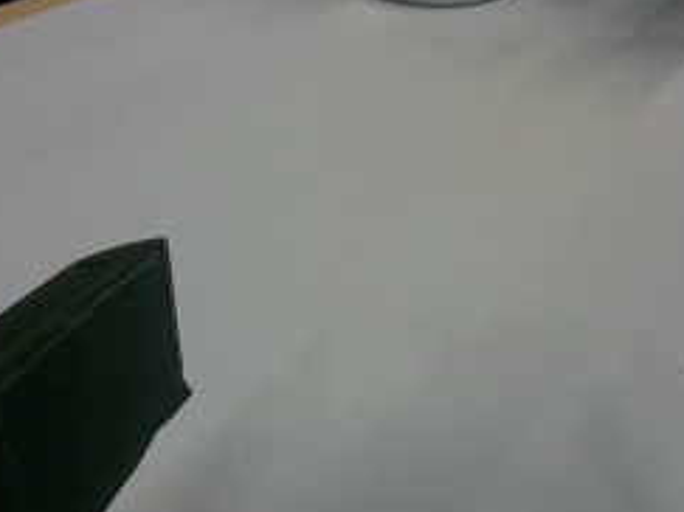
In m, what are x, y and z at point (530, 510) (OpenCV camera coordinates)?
(0.048, 0.065, 0.152)

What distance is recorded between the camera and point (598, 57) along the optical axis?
12.91 inches

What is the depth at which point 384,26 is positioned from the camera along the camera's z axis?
37.7cm

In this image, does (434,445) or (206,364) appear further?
(206,364)

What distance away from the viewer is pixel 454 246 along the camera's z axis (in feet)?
0.744

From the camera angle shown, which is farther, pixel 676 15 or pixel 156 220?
pixel 676 15

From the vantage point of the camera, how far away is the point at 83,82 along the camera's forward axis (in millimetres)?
349

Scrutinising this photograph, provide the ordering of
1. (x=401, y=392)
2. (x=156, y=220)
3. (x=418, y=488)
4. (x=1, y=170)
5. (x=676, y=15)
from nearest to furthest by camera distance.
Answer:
(x=418, y=488)
(x=401, y=392)
(x=156, y=220)
(x=1, y=170)
(x=676, y=15)

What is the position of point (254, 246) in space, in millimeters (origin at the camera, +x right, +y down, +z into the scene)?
(-32, -4, 237)

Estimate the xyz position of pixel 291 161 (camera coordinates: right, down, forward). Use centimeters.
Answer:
(-2.2, -4.2, 27.7)

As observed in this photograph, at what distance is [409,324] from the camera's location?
20.1cm

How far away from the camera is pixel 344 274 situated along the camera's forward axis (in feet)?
0.725

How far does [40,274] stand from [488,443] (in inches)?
6.69

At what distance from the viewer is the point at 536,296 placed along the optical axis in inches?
8.02

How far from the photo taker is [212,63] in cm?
35.6

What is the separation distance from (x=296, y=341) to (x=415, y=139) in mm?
124

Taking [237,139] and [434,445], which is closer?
[434,445]

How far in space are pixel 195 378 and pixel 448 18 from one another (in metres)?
0.288

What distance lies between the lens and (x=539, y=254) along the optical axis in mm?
219

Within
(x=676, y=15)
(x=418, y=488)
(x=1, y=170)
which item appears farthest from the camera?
(x=676, y=15)

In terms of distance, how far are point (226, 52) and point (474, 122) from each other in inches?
6.34

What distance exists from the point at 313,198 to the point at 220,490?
125mm

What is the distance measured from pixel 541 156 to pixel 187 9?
0.273 m
